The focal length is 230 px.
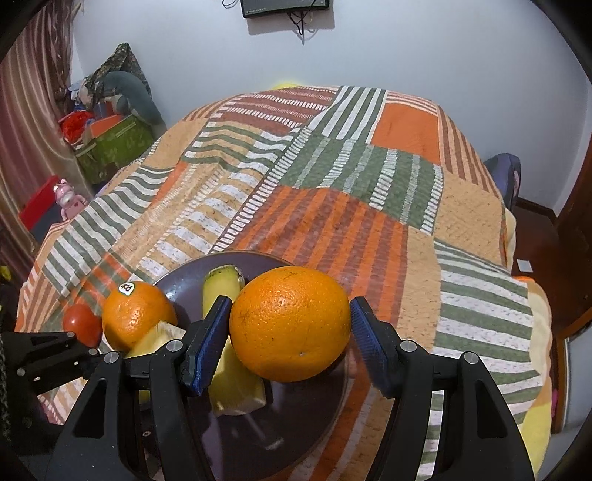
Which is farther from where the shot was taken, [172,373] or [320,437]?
[320,437]

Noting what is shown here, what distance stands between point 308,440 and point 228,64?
1365 millimetres

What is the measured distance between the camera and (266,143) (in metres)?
0.341

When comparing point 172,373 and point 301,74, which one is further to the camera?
point 301,74

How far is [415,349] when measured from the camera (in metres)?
0.068

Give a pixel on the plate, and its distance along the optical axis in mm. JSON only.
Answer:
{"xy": [296, 425], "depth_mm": 107}

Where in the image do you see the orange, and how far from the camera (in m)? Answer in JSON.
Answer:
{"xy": [291, 326], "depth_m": 0.095}

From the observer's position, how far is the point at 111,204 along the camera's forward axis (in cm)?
29.7

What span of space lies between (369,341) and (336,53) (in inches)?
45.99

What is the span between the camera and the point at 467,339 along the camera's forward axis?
128 mm

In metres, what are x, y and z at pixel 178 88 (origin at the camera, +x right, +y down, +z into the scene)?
(-0.667, -0.938, 1.019)

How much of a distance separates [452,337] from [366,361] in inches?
4.22

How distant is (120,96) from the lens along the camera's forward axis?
0.882 metres

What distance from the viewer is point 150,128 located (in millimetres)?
1194

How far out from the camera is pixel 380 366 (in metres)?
0.070

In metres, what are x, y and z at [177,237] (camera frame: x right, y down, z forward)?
(-0.118, -0.008, 0.223)

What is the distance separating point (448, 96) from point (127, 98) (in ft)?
5.917

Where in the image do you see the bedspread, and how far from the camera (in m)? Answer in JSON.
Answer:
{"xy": [370, 229], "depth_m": 0.231}

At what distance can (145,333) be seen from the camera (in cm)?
12.7

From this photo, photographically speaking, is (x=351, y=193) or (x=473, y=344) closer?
(x=473, y=344)
